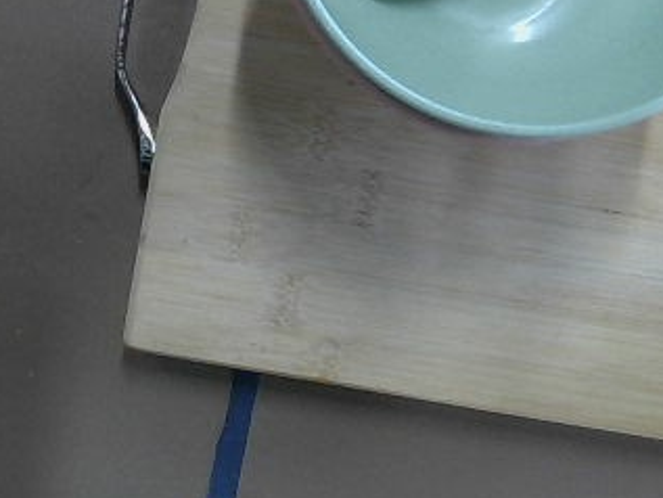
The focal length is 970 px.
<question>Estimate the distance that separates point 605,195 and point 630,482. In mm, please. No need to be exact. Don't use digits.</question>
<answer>one hundred millimetres</answer>
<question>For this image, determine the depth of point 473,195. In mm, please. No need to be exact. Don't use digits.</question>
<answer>three hundred twenty-four millimetres</answer>
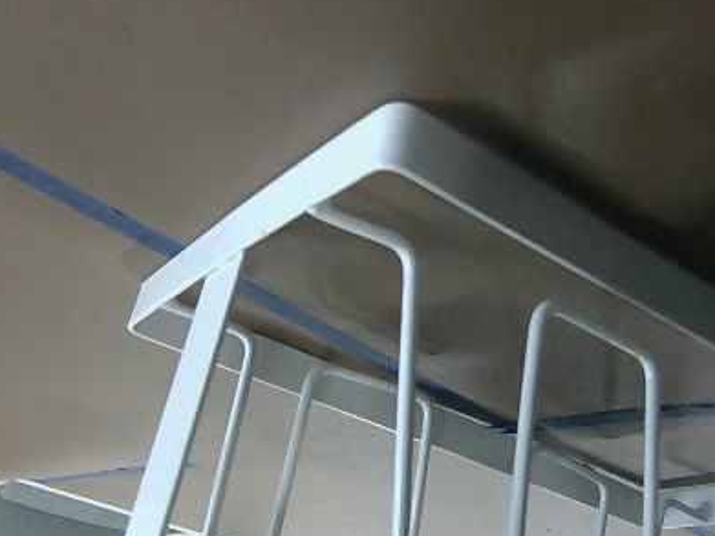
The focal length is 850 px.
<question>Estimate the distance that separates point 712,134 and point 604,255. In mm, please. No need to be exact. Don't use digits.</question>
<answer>thirty-six millimetres</answer>
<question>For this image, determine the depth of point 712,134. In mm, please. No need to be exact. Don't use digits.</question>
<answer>one hundred forty-five millimetres</answer>
